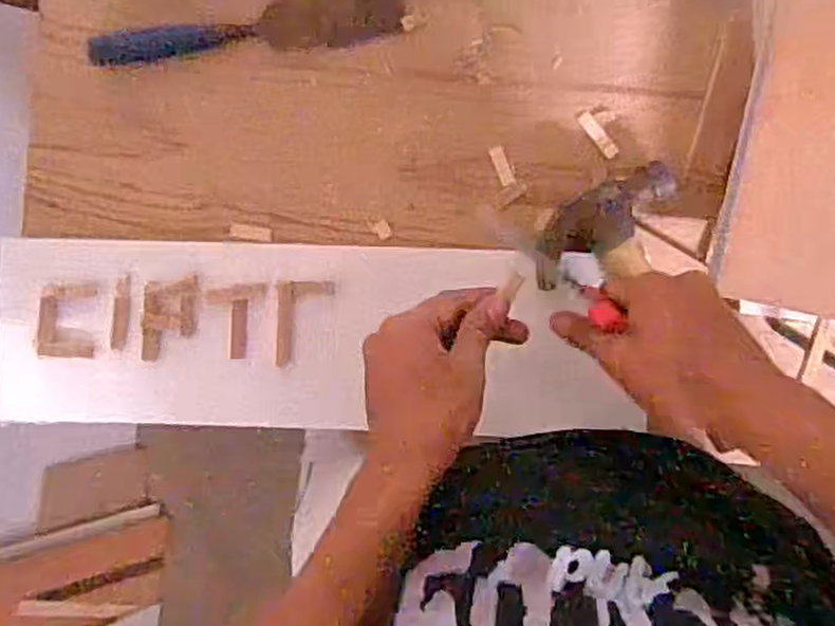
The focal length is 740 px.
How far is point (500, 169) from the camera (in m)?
0.598
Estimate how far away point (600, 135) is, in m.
0.588
